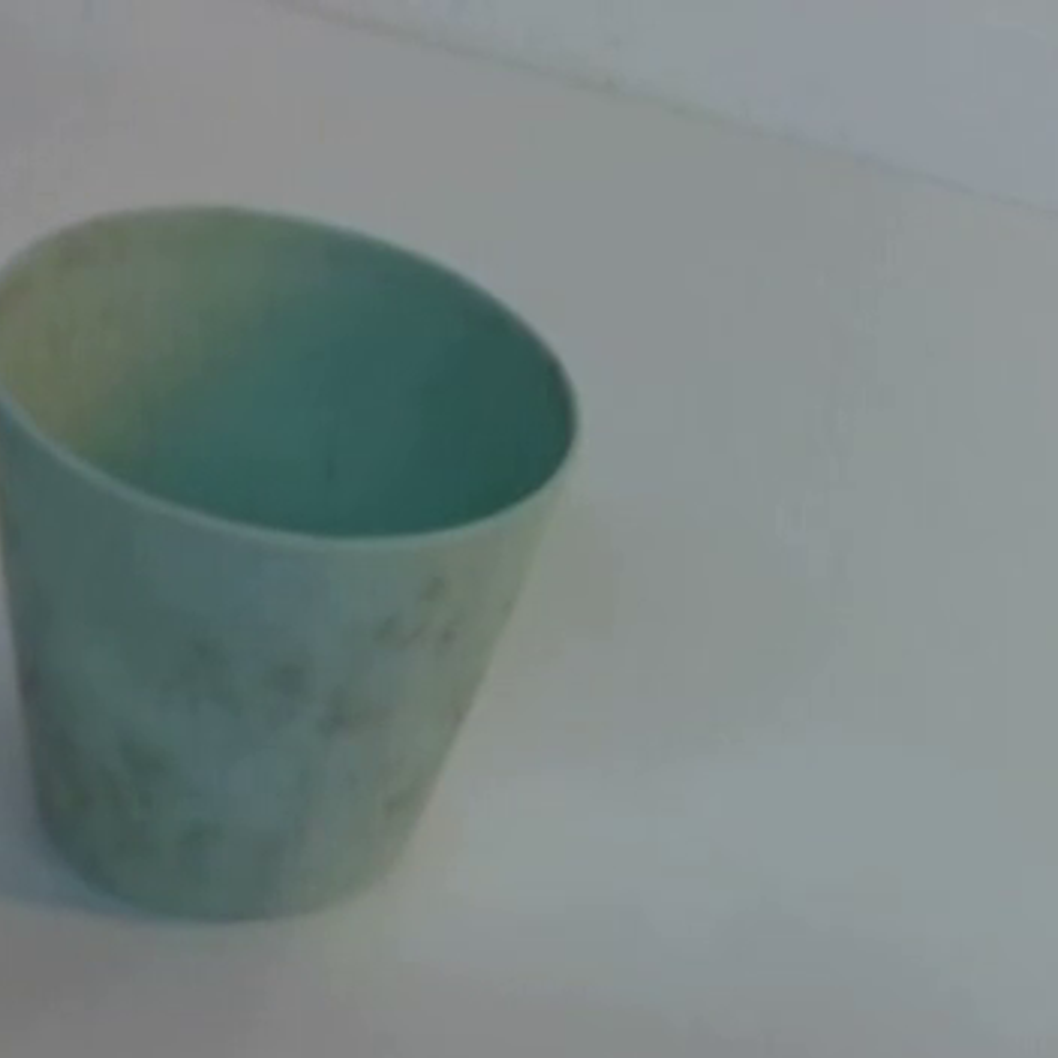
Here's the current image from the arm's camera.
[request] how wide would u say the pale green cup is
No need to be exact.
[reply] Approx. 0.07 metres
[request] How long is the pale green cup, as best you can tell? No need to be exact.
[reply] Approx. 0.11 metres
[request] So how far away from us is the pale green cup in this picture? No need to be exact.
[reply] Approx. 0.22 metres
